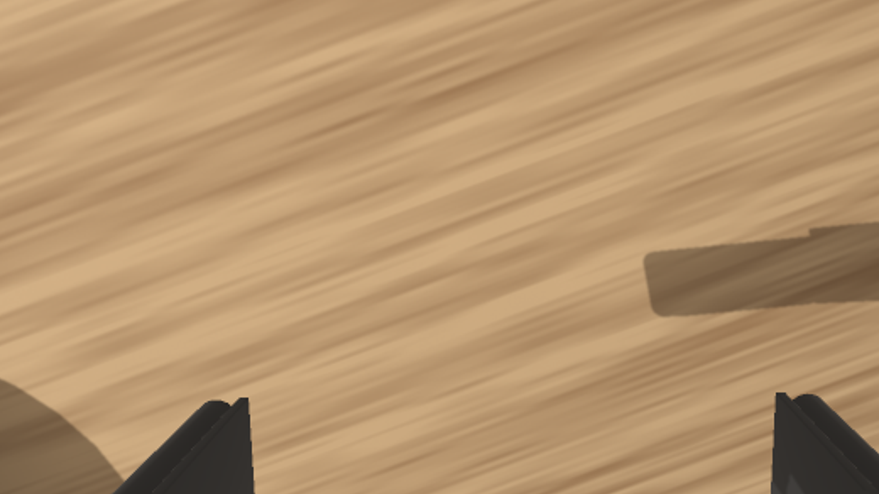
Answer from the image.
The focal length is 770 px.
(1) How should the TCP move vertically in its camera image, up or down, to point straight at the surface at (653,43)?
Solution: up
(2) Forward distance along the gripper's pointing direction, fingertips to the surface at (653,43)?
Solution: 7.5 cm
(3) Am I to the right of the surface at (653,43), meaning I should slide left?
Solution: nope
